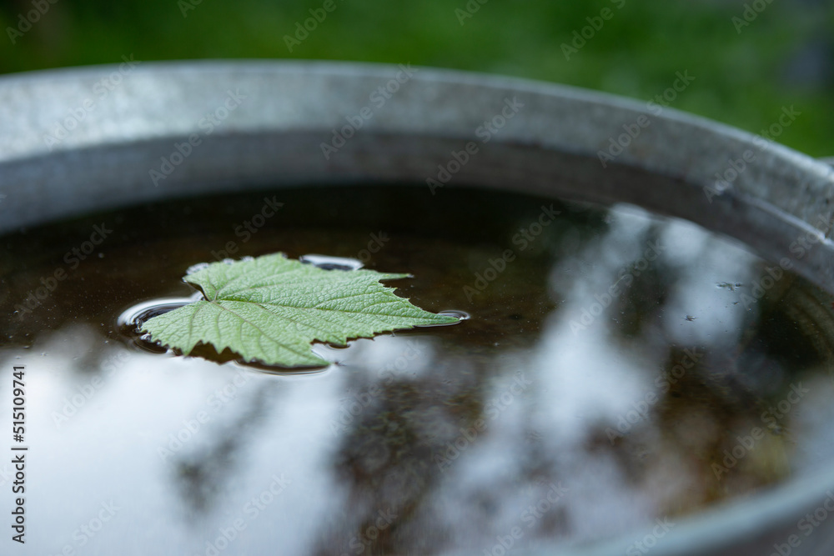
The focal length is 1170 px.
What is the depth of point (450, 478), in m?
0.284
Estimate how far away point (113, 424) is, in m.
0.295
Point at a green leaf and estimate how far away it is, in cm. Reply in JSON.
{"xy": [284, 310], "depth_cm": 34.0}
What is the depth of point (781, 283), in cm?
36.5
